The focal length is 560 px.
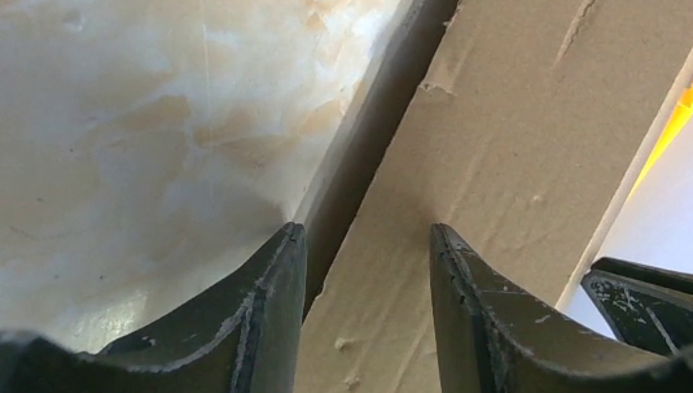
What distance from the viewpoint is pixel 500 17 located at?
142mm

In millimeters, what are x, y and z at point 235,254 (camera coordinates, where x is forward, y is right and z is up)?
(141, -28, -14)

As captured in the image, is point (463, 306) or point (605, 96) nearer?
point (463, 306)

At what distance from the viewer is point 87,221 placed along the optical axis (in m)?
0.101

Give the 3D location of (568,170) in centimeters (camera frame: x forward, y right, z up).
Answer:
(14.2, 5.7, 0.7)

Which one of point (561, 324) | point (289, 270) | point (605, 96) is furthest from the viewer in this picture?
point (605, 96)

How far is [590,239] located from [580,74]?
0.138 ft

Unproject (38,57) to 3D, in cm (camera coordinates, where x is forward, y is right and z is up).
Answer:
(8.0, -4.4, 2.0)

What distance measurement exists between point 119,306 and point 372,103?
0.084m

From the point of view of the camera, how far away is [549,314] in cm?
8.7

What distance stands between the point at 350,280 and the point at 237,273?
5.5 centimetres

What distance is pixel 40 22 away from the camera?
0.255 ft

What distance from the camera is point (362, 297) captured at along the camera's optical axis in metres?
0.159

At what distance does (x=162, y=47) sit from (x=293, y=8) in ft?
0.105

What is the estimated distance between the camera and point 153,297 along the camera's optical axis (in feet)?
0.409

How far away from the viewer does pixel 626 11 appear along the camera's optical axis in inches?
5.31

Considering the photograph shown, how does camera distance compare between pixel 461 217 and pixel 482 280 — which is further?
pixel 461 217

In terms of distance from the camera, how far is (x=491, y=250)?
0.149m

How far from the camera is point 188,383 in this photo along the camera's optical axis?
0.180 feet

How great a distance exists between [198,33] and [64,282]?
5.1 cm

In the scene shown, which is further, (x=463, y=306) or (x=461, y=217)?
(x=461, y=217)

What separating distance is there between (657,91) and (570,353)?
9.5cm

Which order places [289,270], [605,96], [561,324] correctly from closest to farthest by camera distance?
[561,324]
[289,270]
[605,96]
